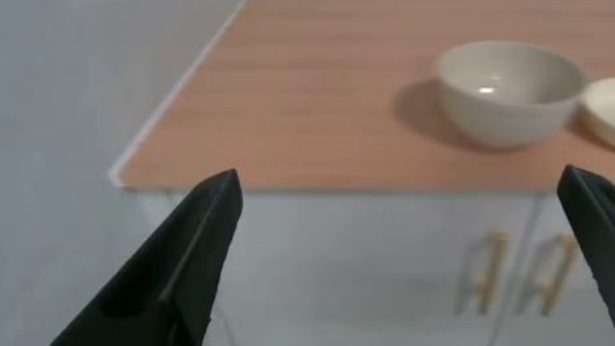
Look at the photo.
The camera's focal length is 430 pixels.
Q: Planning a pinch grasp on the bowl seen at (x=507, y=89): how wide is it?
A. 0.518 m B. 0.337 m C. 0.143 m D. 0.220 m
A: C.
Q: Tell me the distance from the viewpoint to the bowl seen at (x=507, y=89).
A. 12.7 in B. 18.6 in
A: B.
